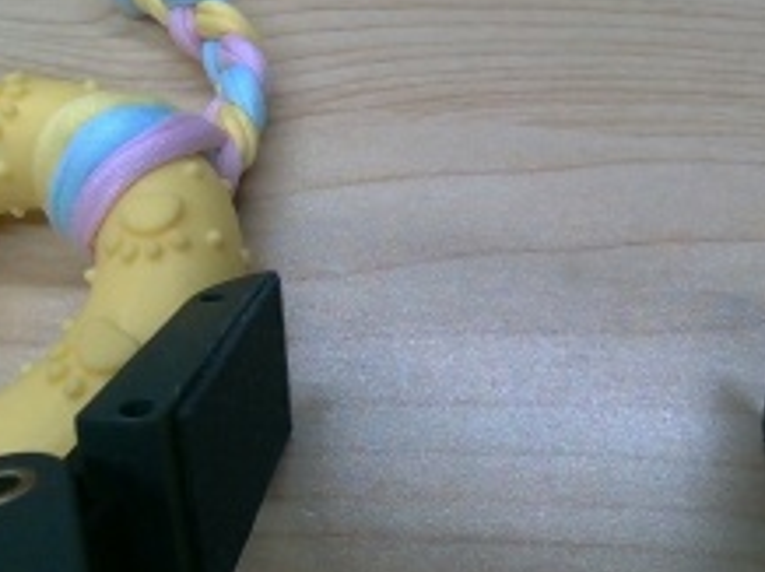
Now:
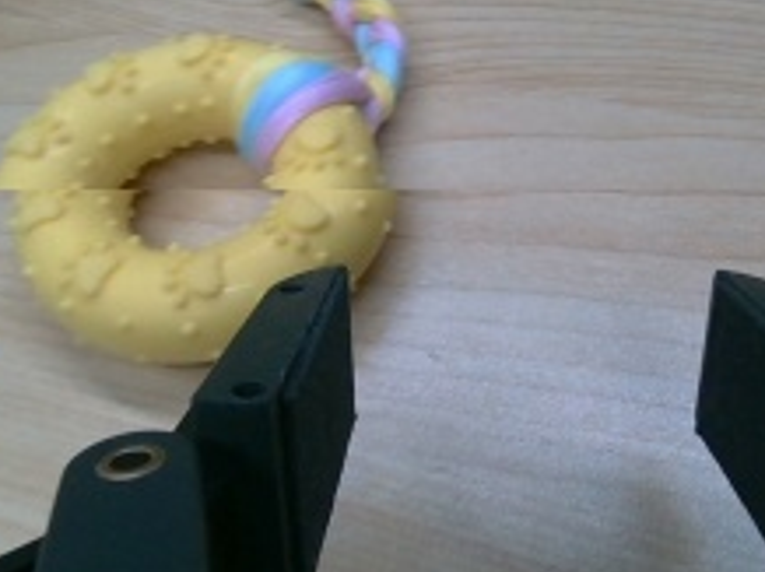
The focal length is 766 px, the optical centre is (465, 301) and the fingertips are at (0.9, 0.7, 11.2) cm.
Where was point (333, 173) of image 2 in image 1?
[176, 260]
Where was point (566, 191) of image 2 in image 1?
[485, 244]
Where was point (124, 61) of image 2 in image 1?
out of view
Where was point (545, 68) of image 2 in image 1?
[445, 85]
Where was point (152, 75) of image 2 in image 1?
out of view
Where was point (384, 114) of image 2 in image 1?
[245, 160]
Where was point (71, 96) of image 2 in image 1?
out of view
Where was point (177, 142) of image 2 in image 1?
out of view
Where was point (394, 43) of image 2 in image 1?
[251, 66]
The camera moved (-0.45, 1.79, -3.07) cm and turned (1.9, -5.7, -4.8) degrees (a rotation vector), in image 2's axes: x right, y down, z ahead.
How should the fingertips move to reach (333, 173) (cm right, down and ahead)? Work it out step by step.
Match in image 1: (176, 260)
Lens distortion: small
With the camera's turn undone = (176, 260) rotated by (-1.9, 5.7, 4.8) degrees = (264, 266)
Disparity in y = 266 - 173 = 93 px
Pixels from centre = 266 - 301 = -35 px
Depth = (focal length · move down - pixels from centre · move ahead) / disparity = (766 · 1.79 - (-35) · (-3.07)) / 93 = (1371.14 - 107.45) / 93 = 1263.69 / 93 = 13.6 cm
Right of the camera = (x - centre x) · depth / focal length = (333 - 465) · 13.6 / 766 = -2.3 cm
Down from the camera = (y - centre y) · depth / focal length = (173 - 301) · 13.6 / 766 = -2.3 cm
Offset = (right, down, depth) - fingertips = (-2.3, -2.3, 13.6) - (0.9, 0.7, 11.2) = (-3.2, -3.0, 2.4) cm
If I closed now, would that point be between the fingertips? no
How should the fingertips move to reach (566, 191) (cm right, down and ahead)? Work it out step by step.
Match in image 1: (485, 244)
Lens distortion: small
With the camera's turn undone = (485, 244) rotated by (-1.9, 5.7, 4.8) degrees = (565, 274)
Disparity in y = 274 - 191 = 83 px
Pixels from centre = 274 - 301 = -27 px
Depth = (focal length · move down - pixels from centre · move ahead) / disparity = (766 · 1.79 - (-27) · (-3.07)) / 83 = (1371.14 - 82.89) / 83 = 1288.25 / 83 = 15.5 cm
Right of the camera = (x - centre x) · depth / focal length = (566 - 465) · 15.5 / 766 = 2.0 cm
Down from the camera = (y - centre y) · depth / focal length = (191 - 301) · 15.5 / 766 = -2.2 cm
Offset = (right, down, depth) - fingertips = (2.0, -2.2, 15.5) - (0.9, 0.7, 11.2) = (1.1, -2.9, 4.3) cm
If I closed now, would that point be between the fingertips? no
